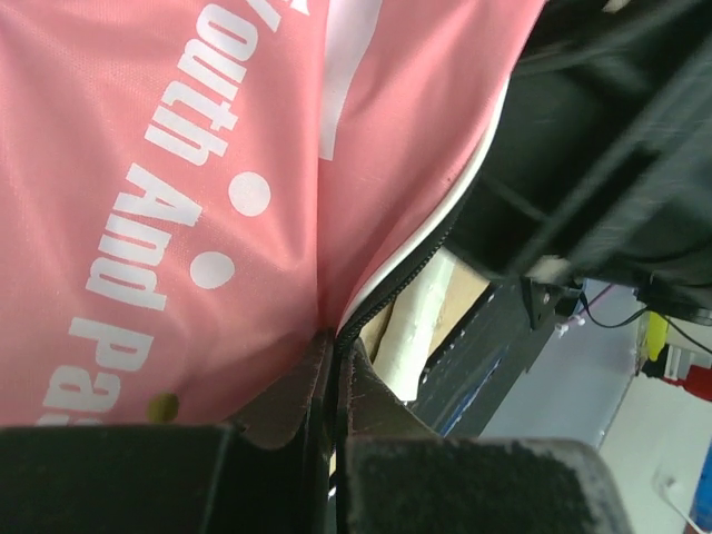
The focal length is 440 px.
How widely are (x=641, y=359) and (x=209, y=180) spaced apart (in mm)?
991

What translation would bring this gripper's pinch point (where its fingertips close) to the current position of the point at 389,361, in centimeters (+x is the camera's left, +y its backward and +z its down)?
(-2.2, -8.4, 2.4)

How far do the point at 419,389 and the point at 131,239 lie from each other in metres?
0.21

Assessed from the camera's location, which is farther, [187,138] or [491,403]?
[491,403]

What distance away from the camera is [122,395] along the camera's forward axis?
0.430ft

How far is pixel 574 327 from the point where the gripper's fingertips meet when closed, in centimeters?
43.4

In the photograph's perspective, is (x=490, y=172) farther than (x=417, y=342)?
No

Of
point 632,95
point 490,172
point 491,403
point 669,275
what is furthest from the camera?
point 491,403

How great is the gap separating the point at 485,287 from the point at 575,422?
0.39m

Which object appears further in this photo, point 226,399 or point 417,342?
point 417,342

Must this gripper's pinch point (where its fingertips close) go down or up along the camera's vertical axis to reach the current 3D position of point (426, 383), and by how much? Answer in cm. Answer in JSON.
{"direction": "down", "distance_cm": 5.1}

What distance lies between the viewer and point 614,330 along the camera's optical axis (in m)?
0.65

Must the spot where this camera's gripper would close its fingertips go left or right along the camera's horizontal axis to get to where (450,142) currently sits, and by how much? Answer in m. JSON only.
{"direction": "right", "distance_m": 0.034}

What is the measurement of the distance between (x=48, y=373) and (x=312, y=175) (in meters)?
0.10

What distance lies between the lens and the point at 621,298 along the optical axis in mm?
626

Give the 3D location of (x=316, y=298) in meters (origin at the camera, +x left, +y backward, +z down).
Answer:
(0.016, -0.146, 0.009)

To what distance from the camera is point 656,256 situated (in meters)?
0.15

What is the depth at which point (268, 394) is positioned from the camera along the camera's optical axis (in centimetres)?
9.1

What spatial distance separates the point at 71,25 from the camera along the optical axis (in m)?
0.11

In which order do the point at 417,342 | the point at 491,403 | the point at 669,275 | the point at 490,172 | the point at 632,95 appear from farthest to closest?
the point at 491,403
the point at 417,342
the point at 669,275
the point at 490,172
the point at 632,95

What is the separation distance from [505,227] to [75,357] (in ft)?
0.44

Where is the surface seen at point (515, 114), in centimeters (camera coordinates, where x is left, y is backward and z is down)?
(-4.3, -12.2, -4.4)

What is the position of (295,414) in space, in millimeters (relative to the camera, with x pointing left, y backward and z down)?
(13, -80, 27)

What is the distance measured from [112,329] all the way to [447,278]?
171mm

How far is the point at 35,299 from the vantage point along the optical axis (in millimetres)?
120

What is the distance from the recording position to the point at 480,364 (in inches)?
13.43

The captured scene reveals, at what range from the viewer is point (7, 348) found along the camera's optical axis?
11.7cm
